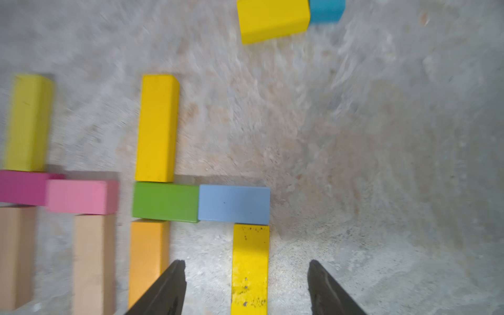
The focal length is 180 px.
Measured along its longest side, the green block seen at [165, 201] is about 60 mm.
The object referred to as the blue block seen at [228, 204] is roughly 61 mm long.
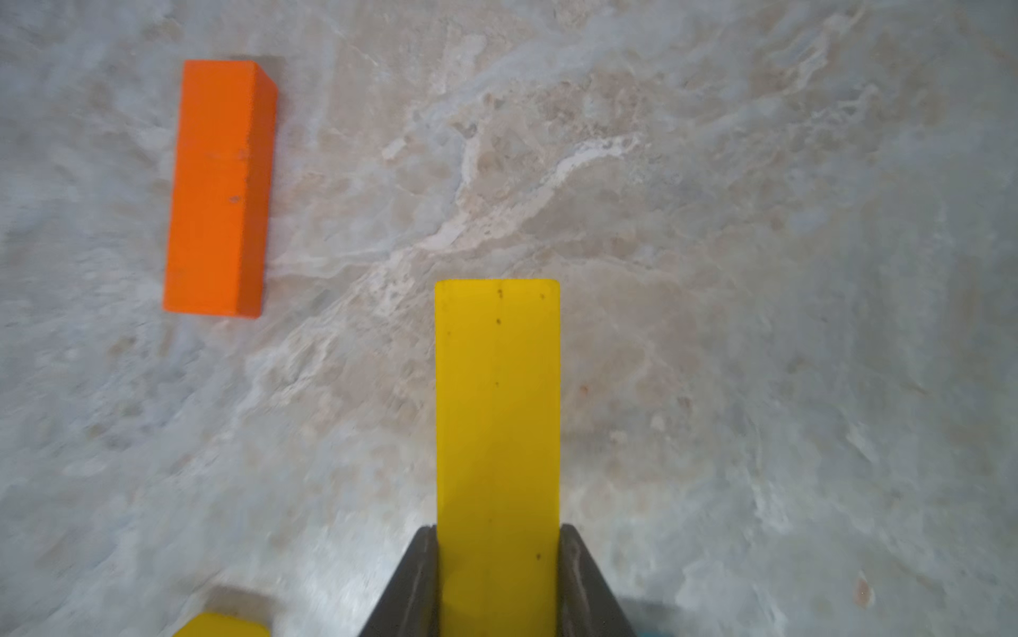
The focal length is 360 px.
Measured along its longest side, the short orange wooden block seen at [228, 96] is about 90 mm.
